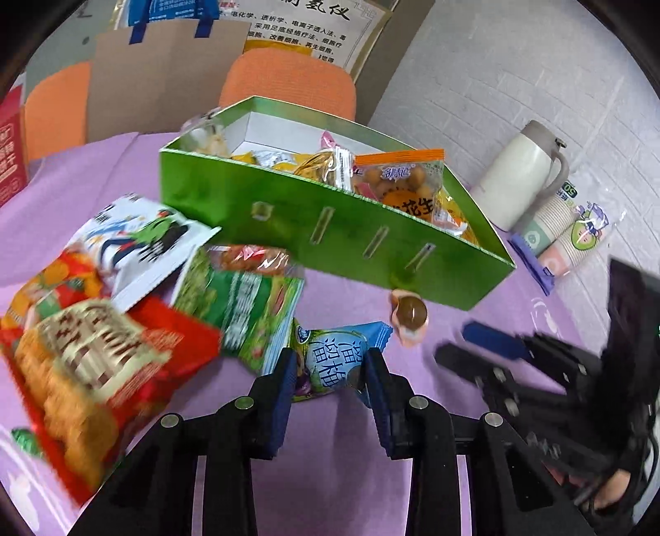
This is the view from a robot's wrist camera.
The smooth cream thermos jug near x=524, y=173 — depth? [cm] 35.5 cm.
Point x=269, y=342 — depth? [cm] 12.4 cm.
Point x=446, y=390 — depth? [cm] 16.0 cm.
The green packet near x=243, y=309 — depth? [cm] 12.2 cm.
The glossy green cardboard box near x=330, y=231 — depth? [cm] 15.6 cm.
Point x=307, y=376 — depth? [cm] 11.5 cm.
